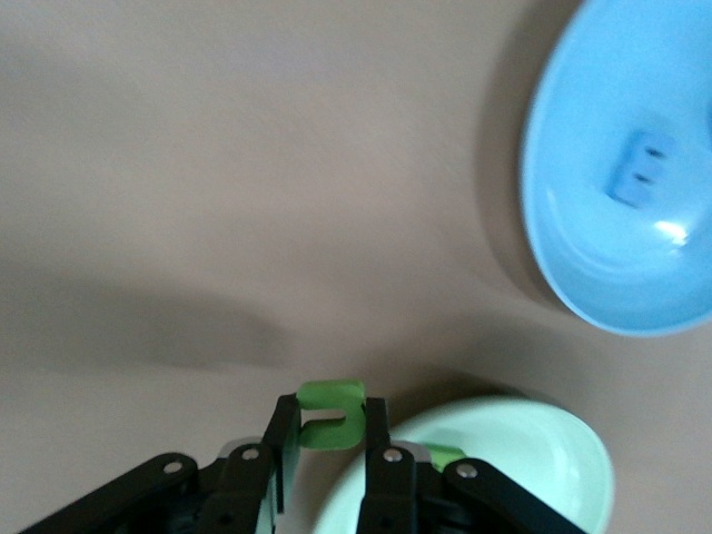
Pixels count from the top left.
> Could you estimate how far the spot at pixel [543, 368] is from the camera? Roughly is fine.
around 10 inches
> Depth of the spot at pixel [1, 268] from the viewer? Roughly is fine.
around 7 inches
> Where in the image can you see a green plate? Don't guess: give "missing" if it isn't shown.
[523, 456]
